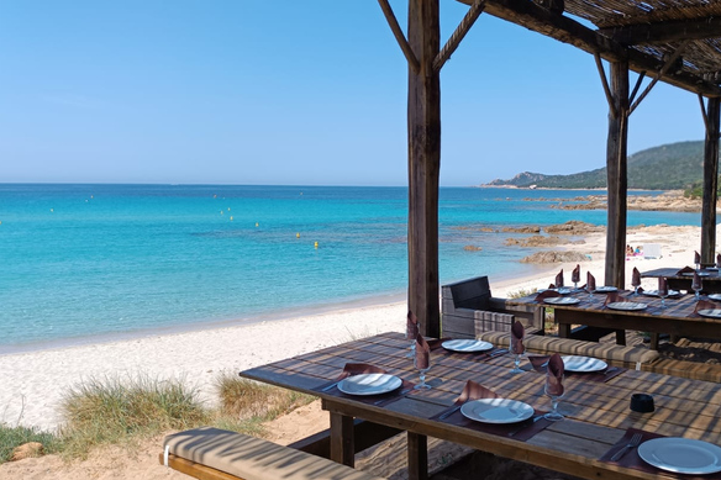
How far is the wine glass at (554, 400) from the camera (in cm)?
204.5
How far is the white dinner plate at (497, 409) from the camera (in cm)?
206.6
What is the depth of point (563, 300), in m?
4.539
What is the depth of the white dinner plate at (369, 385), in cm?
242.6
